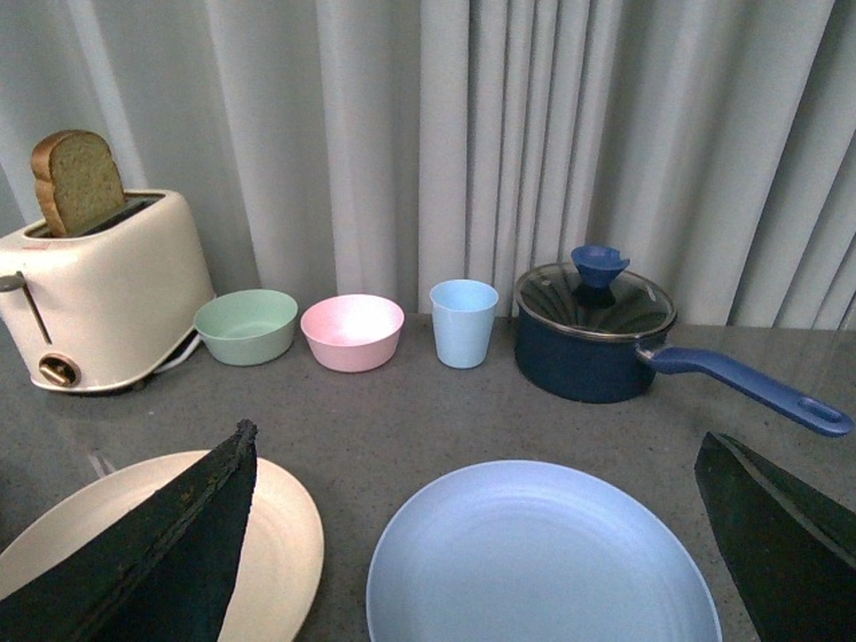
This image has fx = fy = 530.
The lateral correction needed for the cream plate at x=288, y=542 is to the left.
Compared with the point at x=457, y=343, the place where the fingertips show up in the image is lower.
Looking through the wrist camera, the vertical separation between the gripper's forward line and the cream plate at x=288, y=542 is 26.3 cm down.
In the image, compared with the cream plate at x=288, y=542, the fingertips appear higher.
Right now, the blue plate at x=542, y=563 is 33.6 cm from the gripper tips.
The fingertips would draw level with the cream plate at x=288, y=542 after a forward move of 18.2 cm.
